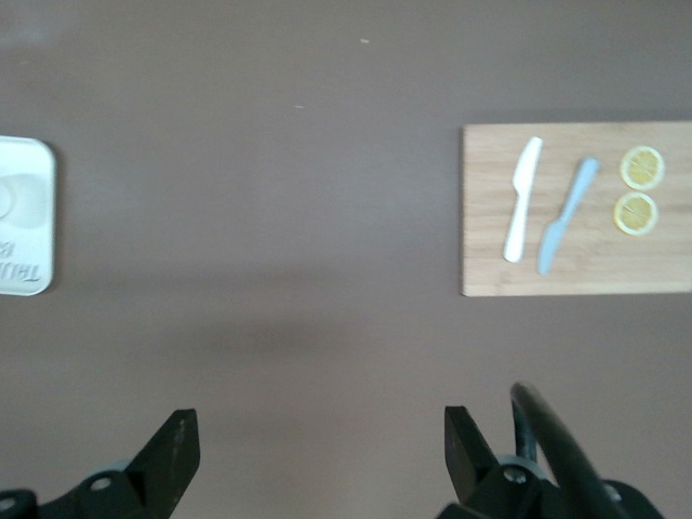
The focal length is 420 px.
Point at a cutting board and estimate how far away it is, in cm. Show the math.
Position in the image: (599, 260)
Opposite edges: (574, 123), (577, 293)
Apparent span = sqrt((577 - 574)^2 + (293 - 123)^2) = 170 px
Physical span: about 23.7 cm
Depth = focal length * physical span / apparent span = 420 * 23.7 / 170 = 58.6 cm
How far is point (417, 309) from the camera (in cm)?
60.4
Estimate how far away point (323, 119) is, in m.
0.580
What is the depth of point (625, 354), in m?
0.611
